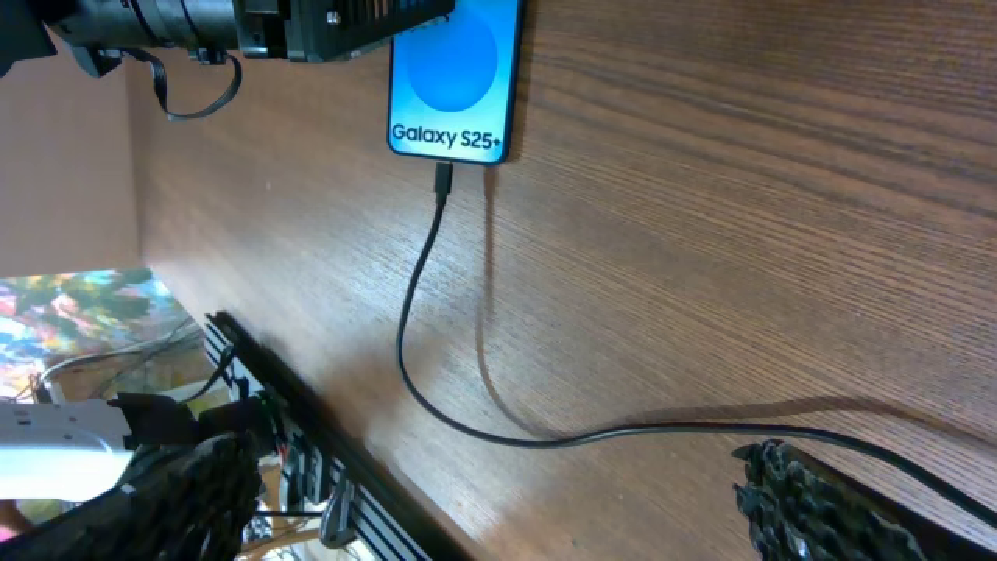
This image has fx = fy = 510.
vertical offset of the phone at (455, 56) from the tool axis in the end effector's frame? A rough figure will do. Up: 7 centimetres
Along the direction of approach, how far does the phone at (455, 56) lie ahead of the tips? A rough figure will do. 24 centimetres
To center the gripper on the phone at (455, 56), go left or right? Left
